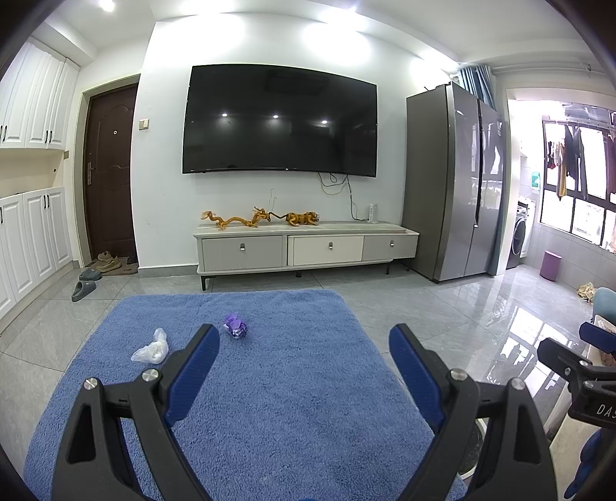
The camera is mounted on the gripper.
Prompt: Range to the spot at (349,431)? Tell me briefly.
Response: I'd estimate 24 centimeters.

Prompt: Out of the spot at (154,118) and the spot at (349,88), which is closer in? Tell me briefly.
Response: Should be the spot at (154,118).

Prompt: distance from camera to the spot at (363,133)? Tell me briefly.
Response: Roughly 176 centimeters from the viewpoint.

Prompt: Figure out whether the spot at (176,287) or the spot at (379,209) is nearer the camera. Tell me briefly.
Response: The spot at (176,287) is the nearer one.

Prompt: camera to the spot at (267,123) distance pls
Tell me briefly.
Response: Maybe 154 centimeters.

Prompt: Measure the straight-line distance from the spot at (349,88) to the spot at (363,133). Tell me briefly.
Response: 43 centimeters

